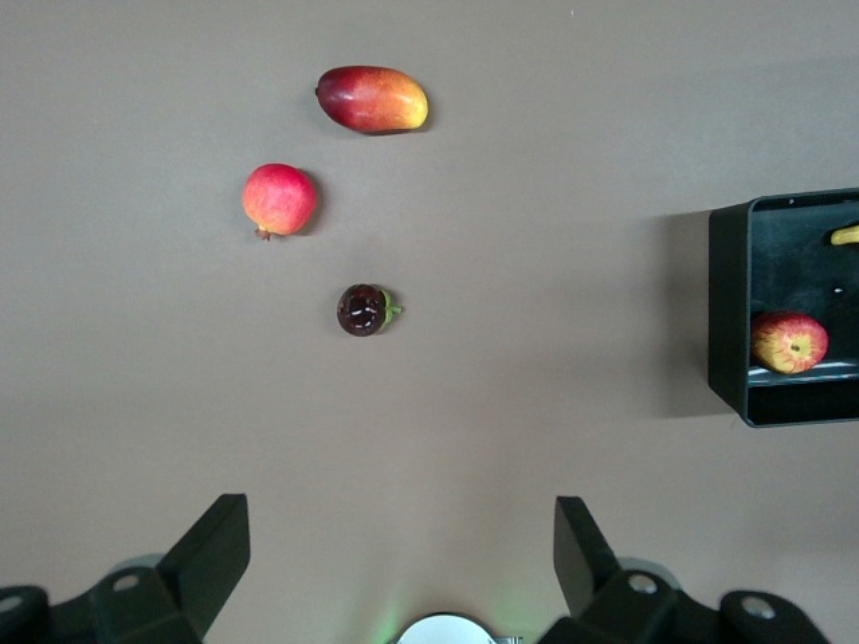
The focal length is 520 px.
Q1. how far in front of the tool tip is the small dark fruit, along the approach
Use cm. Roughly is fine.
A1. 44

Q2. Operator question: is the small dark fruit on the right of the gripper?
A2. No

Q3. Looking through the gripper camera, what's the vertical distance between the gripper's aim line and the small dark fruit in cm? Roughly is fine. Positive means up.
A3. 5

